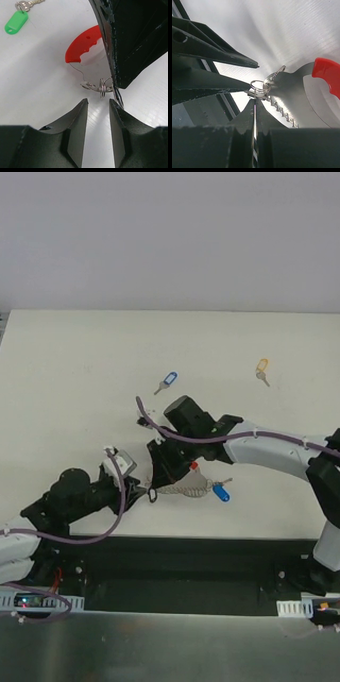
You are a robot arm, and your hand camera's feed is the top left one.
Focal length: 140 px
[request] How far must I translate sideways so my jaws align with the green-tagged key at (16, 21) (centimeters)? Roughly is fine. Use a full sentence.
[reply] To be in line with the green-tagged key at (16, 21), the fingertips should slide 13 centimeters to the left.
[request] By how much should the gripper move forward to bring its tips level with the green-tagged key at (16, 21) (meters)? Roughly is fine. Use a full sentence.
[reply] Projected onto the approach axis, the distance from the fingertips to the green-tagged key at (16, 21) comes to 0.14 meters.
